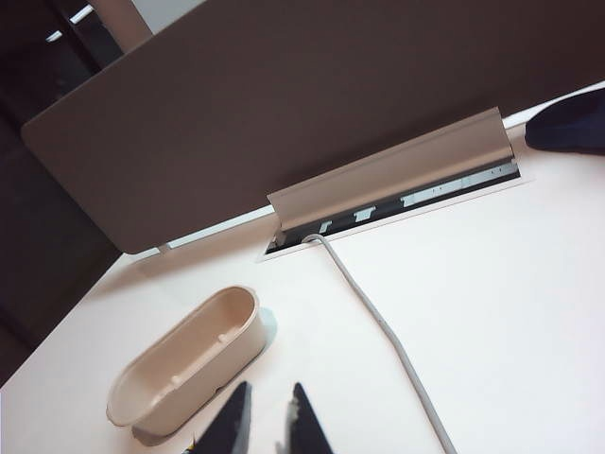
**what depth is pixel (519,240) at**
41.5 cm

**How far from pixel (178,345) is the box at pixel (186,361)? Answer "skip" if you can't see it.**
2.2 cm

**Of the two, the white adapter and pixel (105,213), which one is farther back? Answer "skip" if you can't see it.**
skip

